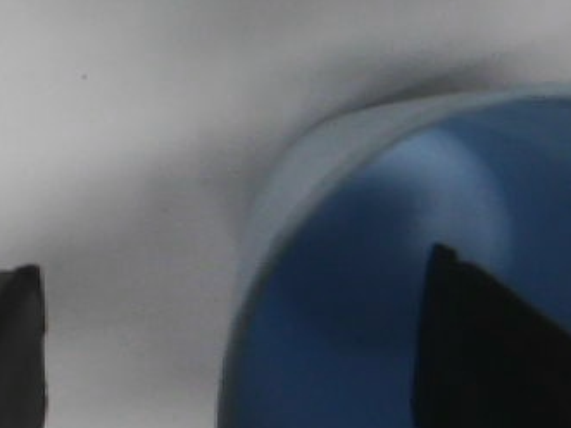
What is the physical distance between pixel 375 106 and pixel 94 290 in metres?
0.069

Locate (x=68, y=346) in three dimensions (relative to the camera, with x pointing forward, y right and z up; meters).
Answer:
(0.175, -0.045, -0.027)

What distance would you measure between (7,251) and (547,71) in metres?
0.116

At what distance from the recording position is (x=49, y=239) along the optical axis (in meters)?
0.171

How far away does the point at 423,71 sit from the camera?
17.3cm

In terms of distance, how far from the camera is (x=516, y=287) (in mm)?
181

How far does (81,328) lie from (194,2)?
7.0 centimetres

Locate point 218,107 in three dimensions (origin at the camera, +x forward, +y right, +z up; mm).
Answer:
(170, -14, 21)

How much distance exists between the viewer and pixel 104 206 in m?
0.171

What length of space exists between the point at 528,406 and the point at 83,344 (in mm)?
106

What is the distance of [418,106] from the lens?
17.3 cm

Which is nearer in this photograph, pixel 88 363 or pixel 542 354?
pixel 542 354

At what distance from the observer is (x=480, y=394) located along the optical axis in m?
0.106

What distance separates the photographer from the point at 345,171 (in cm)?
16.2

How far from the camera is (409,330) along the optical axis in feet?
0.603

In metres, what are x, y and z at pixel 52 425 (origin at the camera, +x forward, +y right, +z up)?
(0.178, -0.048, -0.043)

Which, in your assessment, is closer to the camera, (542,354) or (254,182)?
(542,354)

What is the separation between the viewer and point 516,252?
0.180 metres

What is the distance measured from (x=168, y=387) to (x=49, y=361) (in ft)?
0.082

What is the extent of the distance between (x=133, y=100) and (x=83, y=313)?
0.045 metres

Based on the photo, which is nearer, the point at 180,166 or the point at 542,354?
the point at 542,354
